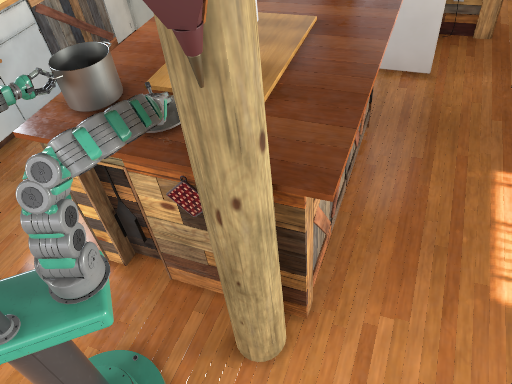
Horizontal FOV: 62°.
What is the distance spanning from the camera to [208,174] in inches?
44.96

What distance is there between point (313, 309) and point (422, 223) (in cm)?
83.5

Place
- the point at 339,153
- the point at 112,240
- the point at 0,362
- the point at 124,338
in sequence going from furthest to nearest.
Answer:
the point at 112,240 → the point at 124,338 → the point at 339,153 → the point at 0,362

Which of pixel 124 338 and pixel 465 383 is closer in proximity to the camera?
pixel 465 383

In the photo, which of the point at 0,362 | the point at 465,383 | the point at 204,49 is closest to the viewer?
the point at 204,49

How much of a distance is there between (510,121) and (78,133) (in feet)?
9.709

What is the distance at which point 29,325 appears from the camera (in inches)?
47.19

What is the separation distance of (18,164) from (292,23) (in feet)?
7.437

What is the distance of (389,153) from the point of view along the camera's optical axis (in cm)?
285.8

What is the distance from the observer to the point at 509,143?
281.7 centimetres

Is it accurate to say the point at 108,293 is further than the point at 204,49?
Yes

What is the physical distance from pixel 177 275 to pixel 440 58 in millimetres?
2918

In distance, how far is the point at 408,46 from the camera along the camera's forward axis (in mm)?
3335

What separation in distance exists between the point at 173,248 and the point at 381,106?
202.4cm

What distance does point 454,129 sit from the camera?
2.972m

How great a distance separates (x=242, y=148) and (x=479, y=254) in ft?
5.675

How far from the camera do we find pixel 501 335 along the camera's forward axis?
1.922 metres

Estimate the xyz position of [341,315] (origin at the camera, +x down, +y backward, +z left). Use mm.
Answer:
(599, -2063, -415)

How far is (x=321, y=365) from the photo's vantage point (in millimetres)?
1902

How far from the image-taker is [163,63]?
208.8 cm

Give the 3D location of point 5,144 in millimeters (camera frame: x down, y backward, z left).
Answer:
(-374, -3349, 1973)

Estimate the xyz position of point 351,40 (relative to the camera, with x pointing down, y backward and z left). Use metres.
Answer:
(-0.739, -2.075, -0.466)

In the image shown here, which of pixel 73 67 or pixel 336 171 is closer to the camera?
pixel 336 171
